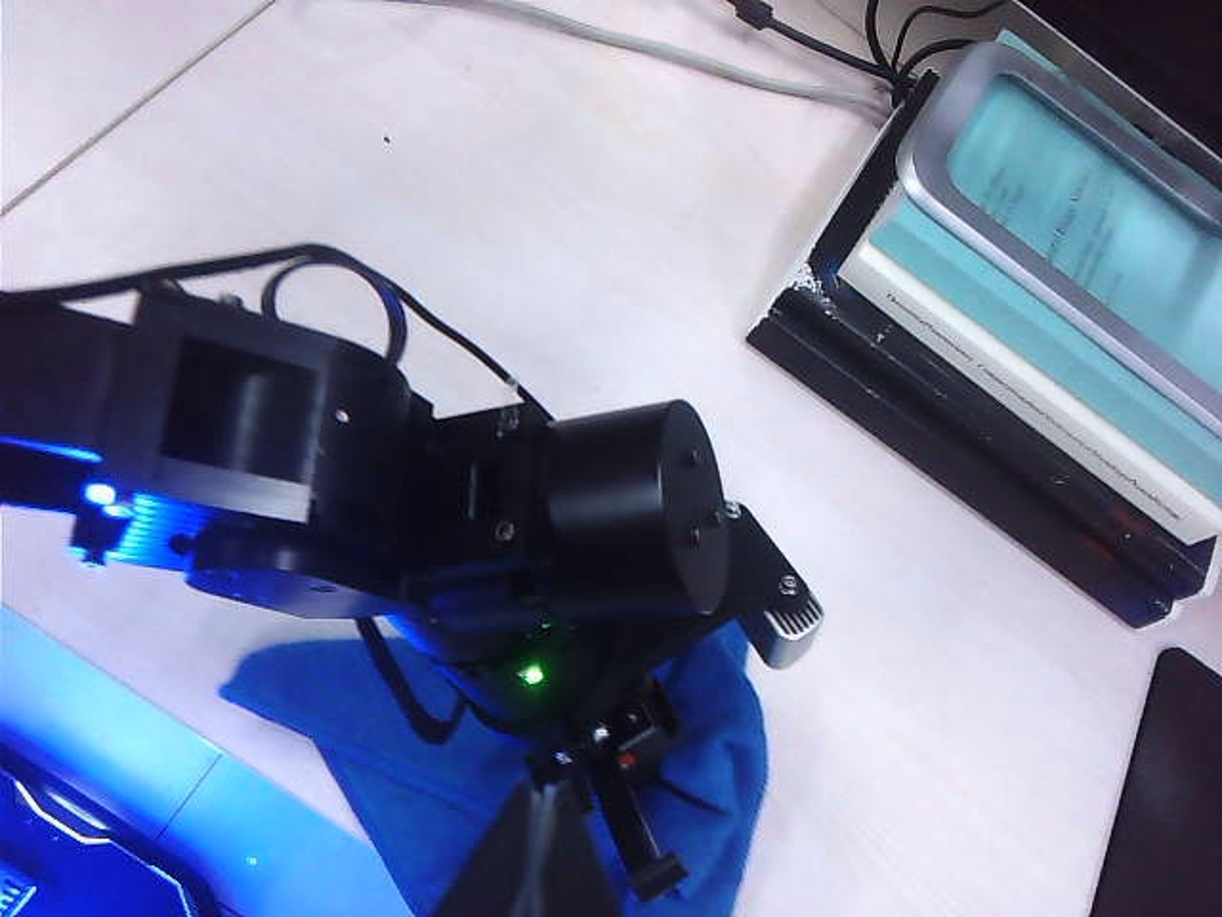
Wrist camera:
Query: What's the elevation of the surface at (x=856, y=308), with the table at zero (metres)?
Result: It's 0.048 m up.
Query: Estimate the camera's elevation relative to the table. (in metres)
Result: It's 0.408 m up.
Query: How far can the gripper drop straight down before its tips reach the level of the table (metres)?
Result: The drop is 0.307 m.
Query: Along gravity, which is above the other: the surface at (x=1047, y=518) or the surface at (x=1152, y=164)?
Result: The surface at (x=1152, y=164) is higher.
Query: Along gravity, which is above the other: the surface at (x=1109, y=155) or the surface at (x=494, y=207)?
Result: It's the surface at (x=1109, y=155).
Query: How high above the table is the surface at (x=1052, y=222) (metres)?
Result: It's 0.098 m up.
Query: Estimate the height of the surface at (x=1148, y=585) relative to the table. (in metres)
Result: It's 0.031 m up.
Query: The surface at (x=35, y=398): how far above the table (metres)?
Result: Its height is 0.221 m.
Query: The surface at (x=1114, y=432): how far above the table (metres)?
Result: Its height is 0.073 m.
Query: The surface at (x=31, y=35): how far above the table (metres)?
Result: Its height is 0.000 m.
